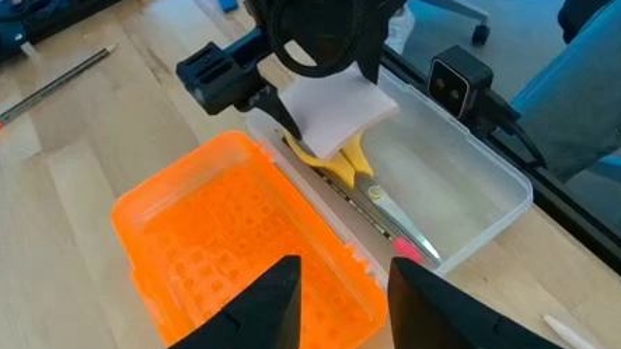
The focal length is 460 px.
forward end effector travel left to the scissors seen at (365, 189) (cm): 27
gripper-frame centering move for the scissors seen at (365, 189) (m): 0.04 right, then 0.07 down
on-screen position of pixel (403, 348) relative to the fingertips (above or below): below
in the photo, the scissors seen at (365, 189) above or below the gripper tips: above
